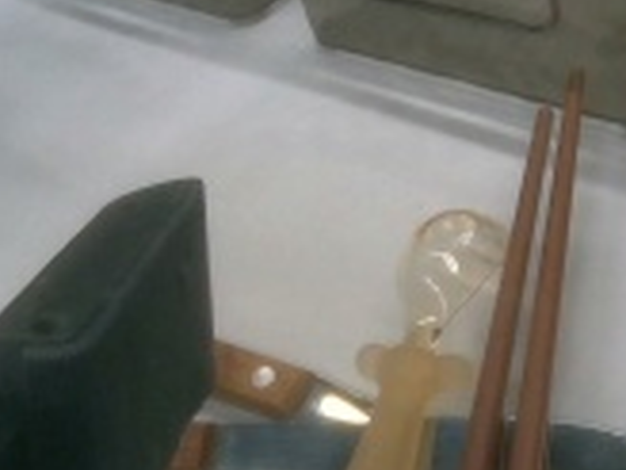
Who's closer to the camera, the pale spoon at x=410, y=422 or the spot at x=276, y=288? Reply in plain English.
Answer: The pale spoon at x=410, y=422 is in front.
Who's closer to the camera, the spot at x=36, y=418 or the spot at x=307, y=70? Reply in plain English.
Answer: The spot at x=36, y=418 is in front.
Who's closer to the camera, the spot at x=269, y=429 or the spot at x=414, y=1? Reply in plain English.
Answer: The spot at x=269, y=429 is in front.
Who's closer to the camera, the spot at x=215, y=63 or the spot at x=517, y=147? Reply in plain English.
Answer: The spot at x=517, y=147 is in front.
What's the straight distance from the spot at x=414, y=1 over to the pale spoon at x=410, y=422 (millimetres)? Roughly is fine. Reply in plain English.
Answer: I get 144 mm.
